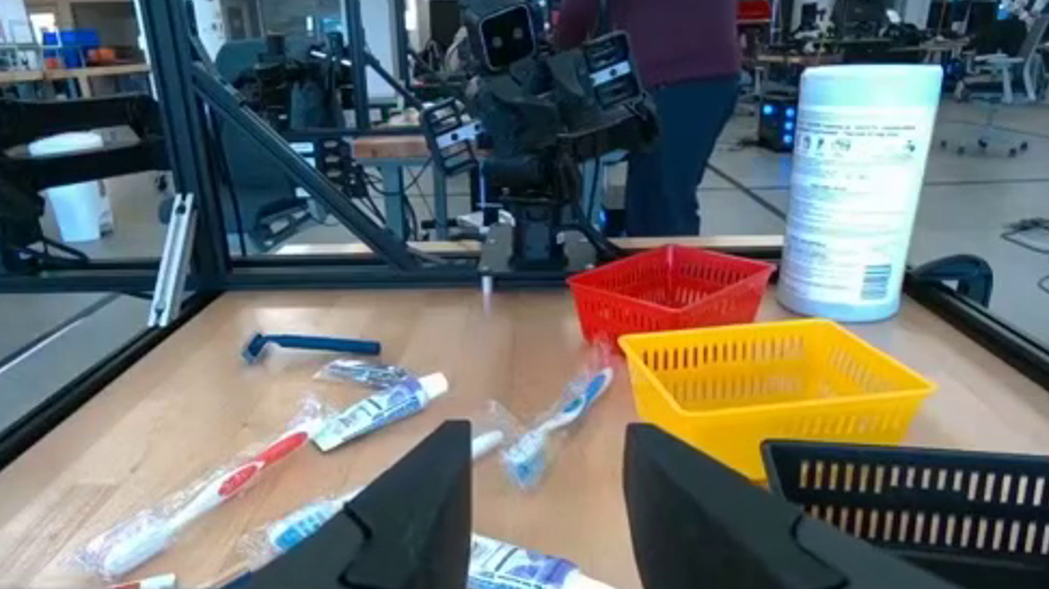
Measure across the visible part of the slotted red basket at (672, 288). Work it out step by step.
Real span ≈ 17.1 cm
Opposite edges: (577, 312), (773, 270)
Span in pixels = √((773 − 577)² + (312 − 270)²) = 200 px
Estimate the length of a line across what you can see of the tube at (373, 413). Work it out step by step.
Real span ≈ 10.5 cm
Opposite edges: (315, 443), (446, 378)
Span in pixels = √((446 − 315)² + (443 − 378)²) = 146 px
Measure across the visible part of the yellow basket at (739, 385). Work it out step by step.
Real span ≈ 16.4 cm
Opposite edges: (639, 413), (934, 385)
Span in pixels = √((934 − 639)² + (413 − 385)²) = 296 px
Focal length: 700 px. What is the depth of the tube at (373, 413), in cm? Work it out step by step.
Depth = focal length × real span ÷ span in pixels = 700 × 10.5 ÷ 146 = 50.3 cm
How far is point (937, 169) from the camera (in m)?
4.409
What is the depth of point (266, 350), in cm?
61.9
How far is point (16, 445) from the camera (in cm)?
47.1
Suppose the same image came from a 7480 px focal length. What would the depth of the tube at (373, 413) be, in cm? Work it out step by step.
Depth = focal length × real span ÷ span in pixels = 7480 × 10.5 ÷ 146 = 537.9 cm
